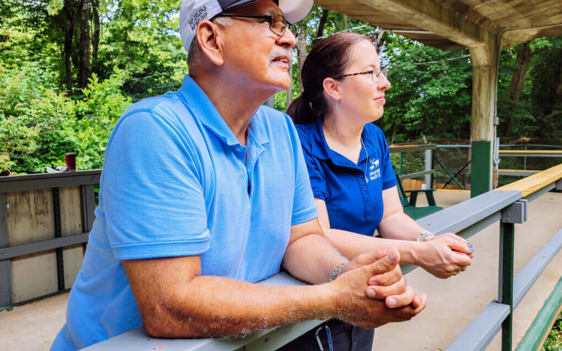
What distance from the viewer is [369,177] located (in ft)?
5.28

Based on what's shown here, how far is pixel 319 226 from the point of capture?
1224 mm

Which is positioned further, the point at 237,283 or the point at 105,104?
the point at 105,104

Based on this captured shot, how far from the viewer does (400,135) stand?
21.8 meters

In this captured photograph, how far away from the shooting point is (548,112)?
18.8 metres

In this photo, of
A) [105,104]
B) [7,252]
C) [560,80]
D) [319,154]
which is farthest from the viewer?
[560,80]

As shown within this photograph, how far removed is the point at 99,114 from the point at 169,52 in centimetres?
752

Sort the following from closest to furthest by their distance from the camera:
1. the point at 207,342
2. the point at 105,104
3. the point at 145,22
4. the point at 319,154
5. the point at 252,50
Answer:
the point at 207,342
the point at 252,50
the point at 319,154
the point at 105,104
the point at 145,22

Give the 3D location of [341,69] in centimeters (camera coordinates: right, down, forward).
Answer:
(23, -41, 165)

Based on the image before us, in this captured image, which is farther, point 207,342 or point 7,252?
point 7,252

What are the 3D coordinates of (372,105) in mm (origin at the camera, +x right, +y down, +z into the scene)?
(351, -269, 1632)

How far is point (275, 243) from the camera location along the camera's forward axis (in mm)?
1038

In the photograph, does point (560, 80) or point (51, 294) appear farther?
point (560, 80)

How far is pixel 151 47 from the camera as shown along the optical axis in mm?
12477

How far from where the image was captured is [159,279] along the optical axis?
740 millimetres

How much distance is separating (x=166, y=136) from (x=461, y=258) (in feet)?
2.94

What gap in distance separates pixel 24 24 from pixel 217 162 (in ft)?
53.0

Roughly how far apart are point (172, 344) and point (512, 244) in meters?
1.74

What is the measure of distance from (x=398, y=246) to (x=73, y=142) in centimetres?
551

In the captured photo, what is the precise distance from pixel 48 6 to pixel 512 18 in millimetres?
8860

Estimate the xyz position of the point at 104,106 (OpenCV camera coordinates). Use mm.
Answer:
(-2590, -1012, 6264)

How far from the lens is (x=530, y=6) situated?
5.60m

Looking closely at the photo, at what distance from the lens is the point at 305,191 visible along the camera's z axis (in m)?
1.17
